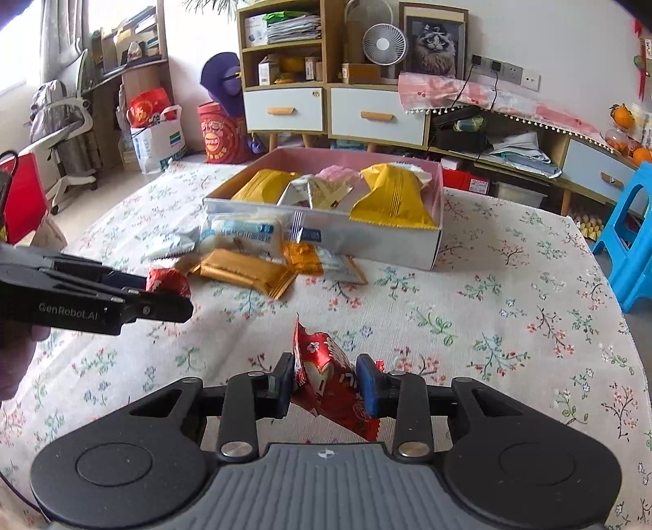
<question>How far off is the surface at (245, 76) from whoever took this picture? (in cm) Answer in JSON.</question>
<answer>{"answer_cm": 104}</answer>
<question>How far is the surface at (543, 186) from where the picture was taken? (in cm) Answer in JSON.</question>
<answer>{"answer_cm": 91}</answer>
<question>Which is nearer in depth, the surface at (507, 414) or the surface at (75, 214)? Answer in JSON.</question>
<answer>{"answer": "surface at (507, 414)"}</answer>
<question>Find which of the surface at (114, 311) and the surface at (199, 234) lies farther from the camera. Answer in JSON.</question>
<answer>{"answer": "surface at (199, 234)"}</answer>
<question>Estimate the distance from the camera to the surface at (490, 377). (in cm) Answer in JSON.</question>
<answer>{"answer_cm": 19}</answer>
